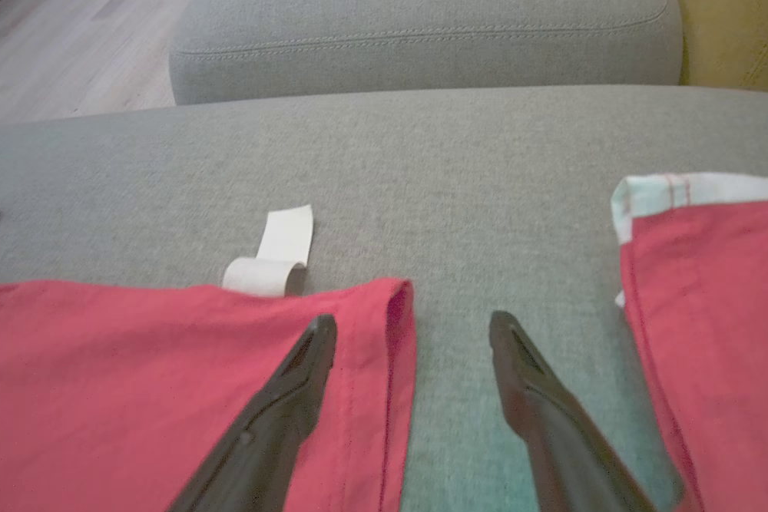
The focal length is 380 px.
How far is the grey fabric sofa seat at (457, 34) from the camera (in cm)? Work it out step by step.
Actual span: about 50.4 cm
Edges: (171, 46), (680, 26)
Span in the image = sqrt((680 - 171)^2 + (46 - 26)^2) = 509 px
Distance from the camera = focal length * actual span / span in the image = 380 * 50.4 / 509 = 37.6 cm
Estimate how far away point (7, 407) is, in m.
0.149
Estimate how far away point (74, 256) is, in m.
0.190
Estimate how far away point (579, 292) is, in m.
0.153
